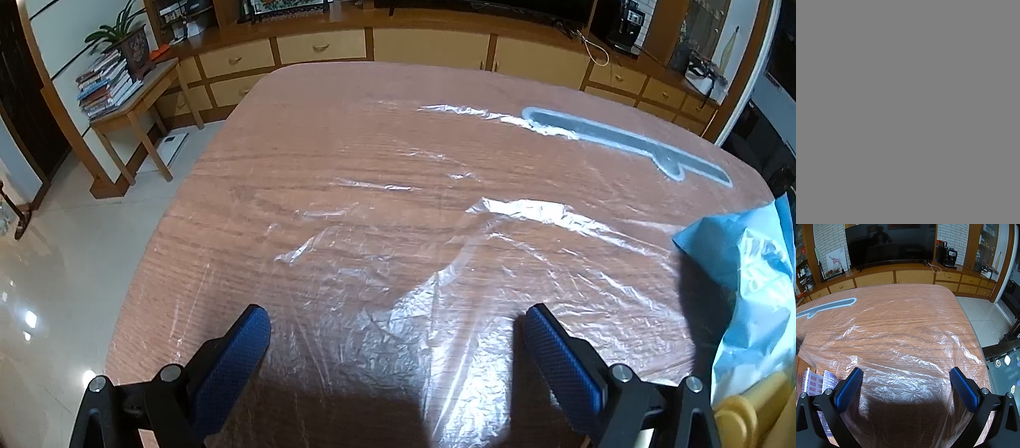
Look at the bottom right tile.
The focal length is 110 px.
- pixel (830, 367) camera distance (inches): 4
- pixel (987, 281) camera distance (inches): 54
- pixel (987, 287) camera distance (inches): 58
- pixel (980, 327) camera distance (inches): 47
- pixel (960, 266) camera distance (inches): 60
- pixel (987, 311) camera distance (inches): 57
